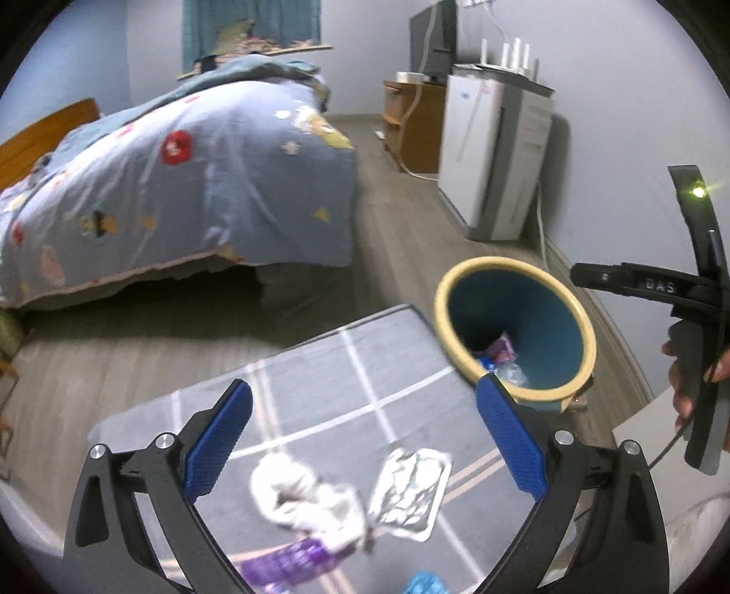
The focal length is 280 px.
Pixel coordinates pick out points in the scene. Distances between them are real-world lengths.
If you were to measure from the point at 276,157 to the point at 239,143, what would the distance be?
0.079 meters

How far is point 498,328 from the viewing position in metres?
0.510

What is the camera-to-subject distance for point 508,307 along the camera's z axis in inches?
18.67

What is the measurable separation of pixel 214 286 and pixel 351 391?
649mm

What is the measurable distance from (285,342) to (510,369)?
49.6 cm

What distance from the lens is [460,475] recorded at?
241mm

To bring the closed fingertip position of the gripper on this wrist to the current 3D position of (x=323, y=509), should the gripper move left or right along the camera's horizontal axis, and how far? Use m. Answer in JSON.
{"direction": "left", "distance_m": 0.039}

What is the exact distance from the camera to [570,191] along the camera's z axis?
67.2 cm

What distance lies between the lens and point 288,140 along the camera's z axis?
0.423 m

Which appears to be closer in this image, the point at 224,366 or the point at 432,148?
the point at 224,366

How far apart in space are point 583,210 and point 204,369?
113.8 centimetres

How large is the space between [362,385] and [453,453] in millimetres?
130

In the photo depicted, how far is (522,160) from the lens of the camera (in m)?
0.708

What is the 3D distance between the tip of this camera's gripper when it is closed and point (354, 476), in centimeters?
18.5

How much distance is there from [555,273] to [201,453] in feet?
3.371

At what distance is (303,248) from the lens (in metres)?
0.534

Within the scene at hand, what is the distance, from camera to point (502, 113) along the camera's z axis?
0.599 m

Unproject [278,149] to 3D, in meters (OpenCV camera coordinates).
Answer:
(-0.152, -0.267, 0.426)

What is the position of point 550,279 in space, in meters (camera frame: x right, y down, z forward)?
(0.311, -0.037, 0.400)

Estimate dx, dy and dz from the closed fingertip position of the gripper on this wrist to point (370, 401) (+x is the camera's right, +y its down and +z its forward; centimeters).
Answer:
(0.6, 7.8, 17.6)

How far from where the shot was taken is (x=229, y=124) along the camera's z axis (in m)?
0.398

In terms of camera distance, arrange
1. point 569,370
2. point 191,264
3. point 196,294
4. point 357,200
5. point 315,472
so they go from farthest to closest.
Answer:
1. point 357,200
2. point 196,294
3. point 191,264
4. point 569,370
5. point 315,472

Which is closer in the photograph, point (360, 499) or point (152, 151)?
point (360, 499)

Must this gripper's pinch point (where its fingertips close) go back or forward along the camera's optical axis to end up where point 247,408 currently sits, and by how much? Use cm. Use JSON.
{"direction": "back", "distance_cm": 2.9}

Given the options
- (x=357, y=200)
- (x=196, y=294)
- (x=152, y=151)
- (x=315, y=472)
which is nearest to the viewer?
(x=315, y=472)

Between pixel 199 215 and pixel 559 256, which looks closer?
pixel 199 215

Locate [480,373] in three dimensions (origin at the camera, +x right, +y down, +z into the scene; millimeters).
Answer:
(128, 80, 287)
